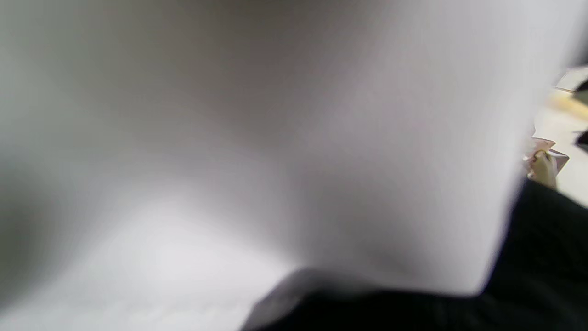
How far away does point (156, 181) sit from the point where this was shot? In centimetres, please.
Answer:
Its depth is about 6.8cm.
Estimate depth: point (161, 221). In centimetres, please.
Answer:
Roughly 6.7cm.
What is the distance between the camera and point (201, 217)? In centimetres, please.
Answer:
Estimated at 6.8cm.
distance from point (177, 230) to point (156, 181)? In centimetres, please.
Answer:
I get 1.4cm.
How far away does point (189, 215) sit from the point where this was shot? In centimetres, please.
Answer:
Its depth is about 6.7cm.
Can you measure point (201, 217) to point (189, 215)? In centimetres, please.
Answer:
Close to 0.3cm.
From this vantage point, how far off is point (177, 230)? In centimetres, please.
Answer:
It's 6.7cm away.
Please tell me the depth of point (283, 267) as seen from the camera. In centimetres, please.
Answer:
The camera is 6.6cm from point (283, 267).
